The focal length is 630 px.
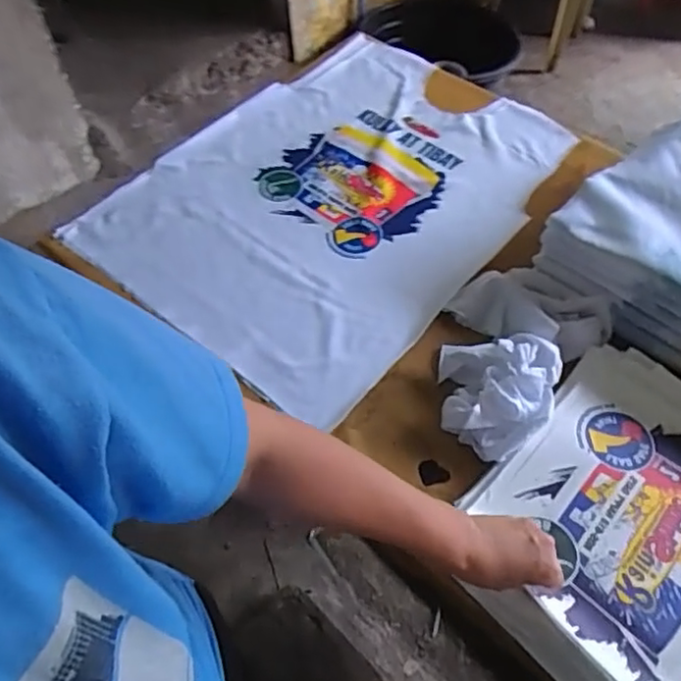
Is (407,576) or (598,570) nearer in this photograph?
(598,570)

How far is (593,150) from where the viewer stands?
100.7 cm

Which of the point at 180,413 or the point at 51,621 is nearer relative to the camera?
the point at 51,621

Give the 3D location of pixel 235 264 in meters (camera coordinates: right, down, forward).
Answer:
(-0.150, -0.108, 0.893)

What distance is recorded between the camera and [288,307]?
0.849 m

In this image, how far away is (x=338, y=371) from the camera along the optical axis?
31.23 inches

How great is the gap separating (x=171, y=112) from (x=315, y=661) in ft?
5.901

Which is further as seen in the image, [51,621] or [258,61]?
[258,61]

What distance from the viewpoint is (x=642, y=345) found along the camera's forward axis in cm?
81.0

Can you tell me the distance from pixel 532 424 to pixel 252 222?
50.9 cm

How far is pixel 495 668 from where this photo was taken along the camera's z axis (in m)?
1.268

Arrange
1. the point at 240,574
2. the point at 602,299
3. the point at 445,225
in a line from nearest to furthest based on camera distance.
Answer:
the point at 602,299
the point at 445,225
the point at 240,574

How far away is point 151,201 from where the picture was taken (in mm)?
970

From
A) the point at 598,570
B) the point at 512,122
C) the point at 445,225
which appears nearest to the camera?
the point at 598,570

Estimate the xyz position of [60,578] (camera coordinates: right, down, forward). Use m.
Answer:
(-0.097, 0.083, 0.218)

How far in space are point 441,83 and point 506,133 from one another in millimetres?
163

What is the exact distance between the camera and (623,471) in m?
0.693

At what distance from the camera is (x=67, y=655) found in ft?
0.721

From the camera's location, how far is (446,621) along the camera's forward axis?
1311 mm

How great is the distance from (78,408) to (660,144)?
0.914m

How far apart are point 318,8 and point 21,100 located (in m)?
1.134

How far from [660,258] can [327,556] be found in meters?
0.940

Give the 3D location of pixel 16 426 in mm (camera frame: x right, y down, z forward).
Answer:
(-101, 27, 197)
